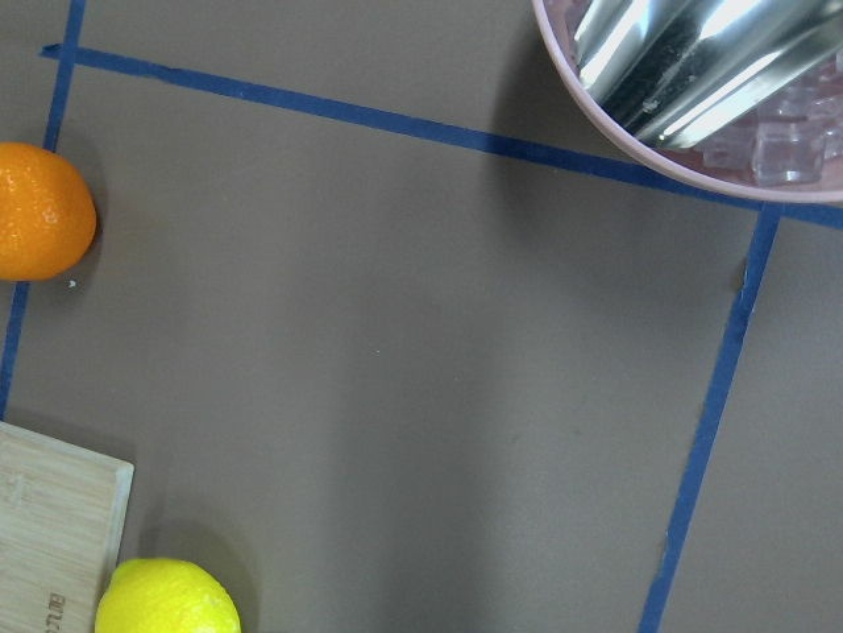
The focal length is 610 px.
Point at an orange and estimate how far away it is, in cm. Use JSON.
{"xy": [48, 216], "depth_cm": 32.4}
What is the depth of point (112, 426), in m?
0.371
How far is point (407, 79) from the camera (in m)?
0.333
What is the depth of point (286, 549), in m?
0.360
